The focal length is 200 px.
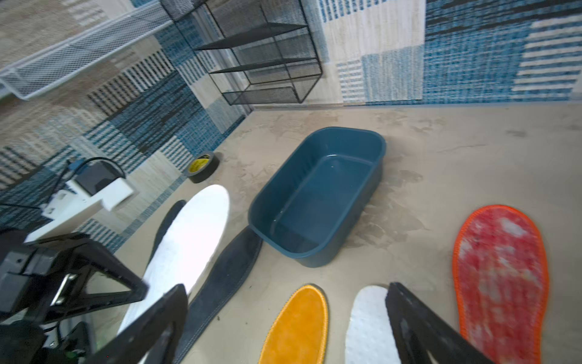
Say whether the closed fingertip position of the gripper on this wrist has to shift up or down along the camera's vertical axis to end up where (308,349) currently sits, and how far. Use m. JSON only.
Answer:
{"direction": "down", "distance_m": 0.143}

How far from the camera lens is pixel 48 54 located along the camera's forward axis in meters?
0.46

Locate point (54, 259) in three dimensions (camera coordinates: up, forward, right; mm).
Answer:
(-65, 181, -207)

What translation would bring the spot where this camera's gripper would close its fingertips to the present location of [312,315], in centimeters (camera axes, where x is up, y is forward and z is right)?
(-11.7, 17.7, 3.2)

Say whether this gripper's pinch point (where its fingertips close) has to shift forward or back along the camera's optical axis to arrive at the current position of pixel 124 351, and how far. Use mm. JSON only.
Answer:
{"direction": "back", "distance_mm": 35}

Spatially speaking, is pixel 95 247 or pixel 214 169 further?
pixel 214 169

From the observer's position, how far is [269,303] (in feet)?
1.01

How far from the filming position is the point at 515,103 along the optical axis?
14.34 inches

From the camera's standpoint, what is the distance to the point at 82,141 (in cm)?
54.5

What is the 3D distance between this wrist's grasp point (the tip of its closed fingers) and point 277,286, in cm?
24.9

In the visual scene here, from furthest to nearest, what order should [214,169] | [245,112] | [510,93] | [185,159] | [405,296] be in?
[245,112]
[185,159]
[214,169]
[510,93]
[405,296]

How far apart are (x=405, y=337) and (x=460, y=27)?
0.49 metres

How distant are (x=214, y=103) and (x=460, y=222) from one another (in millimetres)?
795

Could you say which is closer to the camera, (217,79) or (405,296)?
(405,296)

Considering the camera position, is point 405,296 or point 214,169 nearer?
point 405,296

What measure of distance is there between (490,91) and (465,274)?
0.36m

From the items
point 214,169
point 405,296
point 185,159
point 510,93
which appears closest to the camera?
point 405,296

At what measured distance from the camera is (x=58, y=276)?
0.632ft

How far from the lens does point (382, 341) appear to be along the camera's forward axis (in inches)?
9.01

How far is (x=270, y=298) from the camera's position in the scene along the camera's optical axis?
0.31 m

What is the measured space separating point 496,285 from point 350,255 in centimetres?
15.5

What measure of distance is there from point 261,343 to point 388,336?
0.532ft

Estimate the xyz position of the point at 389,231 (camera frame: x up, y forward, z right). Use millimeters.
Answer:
(-71, 302, 152)

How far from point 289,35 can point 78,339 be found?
31.54 inches

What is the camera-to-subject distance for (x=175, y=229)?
26.6 cm

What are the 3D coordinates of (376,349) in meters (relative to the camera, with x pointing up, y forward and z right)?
(-0.176, 0.227, 0.100)

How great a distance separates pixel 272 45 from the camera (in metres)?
0.61
